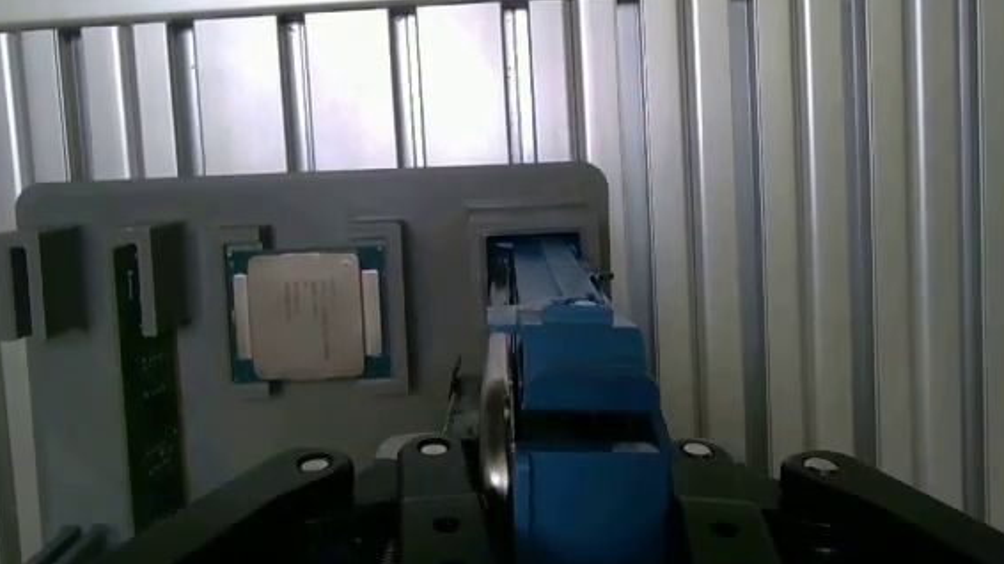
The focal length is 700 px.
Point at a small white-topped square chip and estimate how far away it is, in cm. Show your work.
Location: (305, 305)
Endpoints: (302, 254), (309, 380)
Apparent size = √((309 - 302)² + (380 - 254)²) = 126 px
Physical size ≈ 4.2 cm
Distance = focal length × physical size / apparent size = 700 × 4.2 / 126 = 23.3 cm
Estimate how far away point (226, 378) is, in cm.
24.0
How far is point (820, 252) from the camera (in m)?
0.249
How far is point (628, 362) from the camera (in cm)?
10.2
